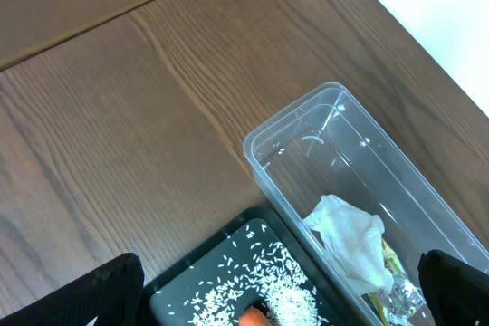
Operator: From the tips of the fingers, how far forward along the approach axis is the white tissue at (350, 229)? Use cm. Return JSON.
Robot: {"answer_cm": 21.4}
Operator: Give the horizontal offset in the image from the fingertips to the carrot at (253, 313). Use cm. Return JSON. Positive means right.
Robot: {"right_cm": -3.0}
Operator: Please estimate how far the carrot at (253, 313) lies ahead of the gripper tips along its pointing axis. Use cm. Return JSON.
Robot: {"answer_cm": 13.9}
